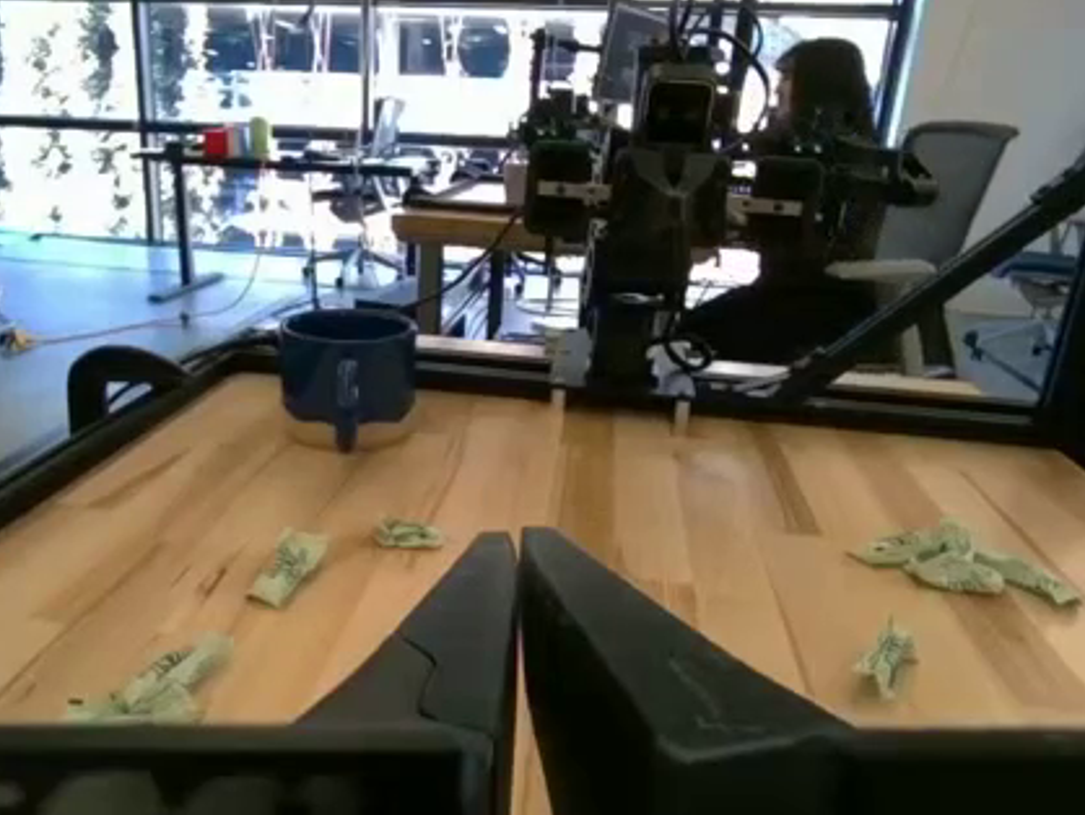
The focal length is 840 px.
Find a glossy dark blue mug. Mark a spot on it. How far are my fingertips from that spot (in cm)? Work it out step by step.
Where the fingertips would meet: pixel (525, 568), depth ~ 11.0 cm
Glossy dark blue mug: pixel (346, 346), depth ~ 59.8 cm
Forward = object depth - fingertip depth = 59.8 - 11.0 = 48.8 cm
Right of the fingertips ~ -8.1 cm
Down from the fingertips ~ -7.2 cm
Straight-line distance = sqrt(forward**2 + right**2 + down**2) = sqrt(48.8**2 + (-8.1)**2 + (-7.2)**2) = 50.0 cm
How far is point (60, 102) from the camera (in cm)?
467.7
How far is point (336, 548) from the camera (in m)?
0.49
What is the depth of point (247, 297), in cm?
448.5
